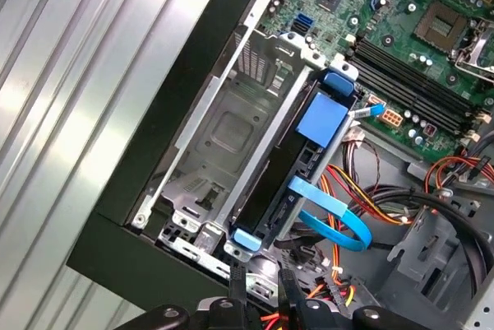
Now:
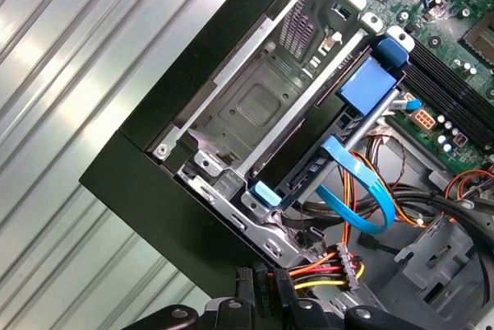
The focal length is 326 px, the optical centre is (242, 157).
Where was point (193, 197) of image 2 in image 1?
[176, 259]
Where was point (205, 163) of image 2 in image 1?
[183, 221]
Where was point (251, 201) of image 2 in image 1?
[233, 248]
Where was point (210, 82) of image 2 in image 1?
[171, 148]
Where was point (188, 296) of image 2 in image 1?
hidden
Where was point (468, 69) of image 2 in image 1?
[424, 61]
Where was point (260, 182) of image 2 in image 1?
[238, 229]
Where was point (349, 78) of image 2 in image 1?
[304, 114]
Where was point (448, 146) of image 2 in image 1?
[419, 138]
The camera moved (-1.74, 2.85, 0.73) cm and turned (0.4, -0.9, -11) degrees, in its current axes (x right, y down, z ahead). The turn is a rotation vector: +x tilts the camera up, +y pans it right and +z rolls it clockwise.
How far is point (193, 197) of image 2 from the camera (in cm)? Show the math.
In image 1: (176, 259)
Lens distortion: small
Corrected for the turn = (176, 259) rotated by (-0.4, 0.9, 11) degrees = (163, 247)
Parallax in y = 247 - 197 = 50 px
Pixels from centre = 247 - 157 = 90 px
Depth = (focal length * move down - pixels from centre * move ahead) / parallax = (326 * 2.85 - 90 * 0.73) / 50 = (929.1 - 65.7) / 50 = 863.4 / 50 = 17.3 cm
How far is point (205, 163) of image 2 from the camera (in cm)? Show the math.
In image 1: (183, 221)
Lens distortion: small
Corrected for the turn = (183, 221) rotated by (-0.4, 0.9, 11) degrees = (177, 211)
Parallax in y = 211 - 163 = 48 px
Pixels from centre = 211 - 157 = 54 px
Depth = (focal length * move down - pixels from centre * move ahead) / parallax = (326 * 2.85 - 54 * 0.73) / 48 = (929.1 - 39.42) / 48 = 889.68 / 48 = 18.5 cm
